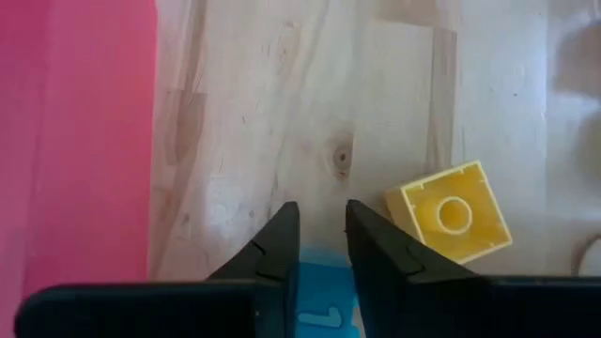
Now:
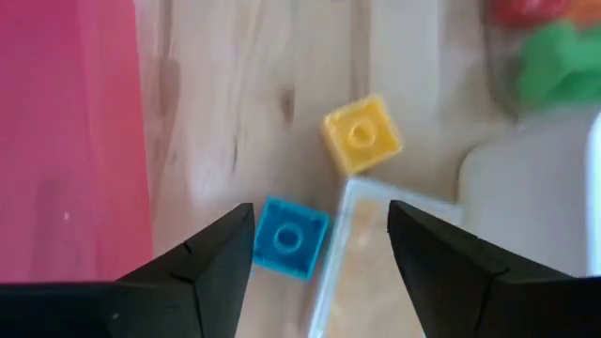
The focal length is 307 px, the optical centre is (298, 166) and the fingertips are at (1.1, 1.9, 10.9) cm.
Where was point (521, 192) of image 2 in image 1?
out of view
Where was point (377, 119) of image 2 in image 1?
[476, 197]
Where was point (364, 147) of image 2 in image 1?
[454, 233]
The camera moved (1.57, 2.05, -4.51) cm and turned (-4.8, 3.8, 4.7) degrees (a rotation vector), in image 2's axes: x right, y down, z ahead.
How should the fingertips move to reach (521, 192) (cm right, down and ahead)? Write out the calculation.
Match in image 1: out of view, so can't triangulate
Depth by eye: about 12.7 cm
Right of the camera = (x - centre x) * depth / focal length = (521 - 298) * 12.7 / 307 = 9.2 cm
Down from the camera = (y - centre y) * depth / focal length = (192 - 166) * 12.7 / 307 = 1.1 cm
From the fingertips = (right, down, depth) - fingertips = (9.2, 1.1, 12.7) - (1.1, 1.9, 10.9) = (8.1, -0.8, 1.8) cm
Between the fingers? no
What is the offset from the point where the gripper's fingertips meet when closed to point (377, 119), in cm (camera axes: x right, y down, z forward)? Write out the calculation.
Match in image 1: (476, 197)
Lens distortion: small
Corrected for the turn = (476, 197) rotated by (4.8, -3.8, -4.7) degrees = (450, 157)
Parallax in x = 450 - 377 = 73 px
Pixels from centre = 450 - 298 = 152 px
Depth = (focal length * move right - pixels from centre * move ahead) / parallax = (307 * 1.57 - 152 * (-4.51)) / 73 = (481.99 - (-685.52)) / 73 = 1167.51 / 73 = 16.0 cm
Right of the camera = (x - centre x) * depth / focal length = (377 - 298) * 16.0 / 307 = 4.1 cm
Down from the camera = (y - centre y) * depth / focal length = (119 - 166) * 16.0 / 307 = -2.4 cm
From the fingertips = (right, down, depth) - fingertips = (4.1, -2.4, 16.0) - (1.1, 1.9, 10.9) = (3.0, -4.3, 5.1) cm
Between the fingers? no
